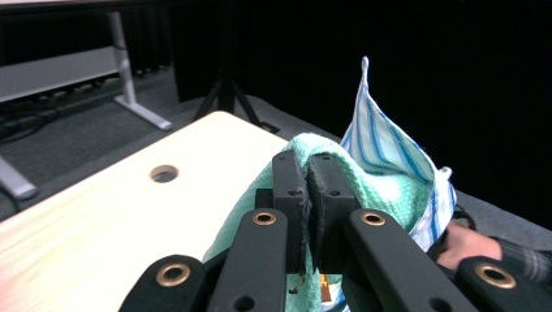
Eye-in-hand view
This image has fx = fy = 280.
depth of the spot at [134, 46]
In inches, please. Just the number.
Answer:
84.7
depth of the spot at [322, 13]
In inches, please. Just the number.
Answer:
53.9
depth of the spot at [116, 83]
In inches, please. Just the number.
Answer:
83.4
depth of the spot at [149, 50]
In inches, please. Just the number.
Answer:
89.3
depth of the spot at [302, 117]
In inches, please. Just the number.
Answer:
69.3
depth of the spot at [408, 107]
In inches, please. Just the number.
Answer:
54.5
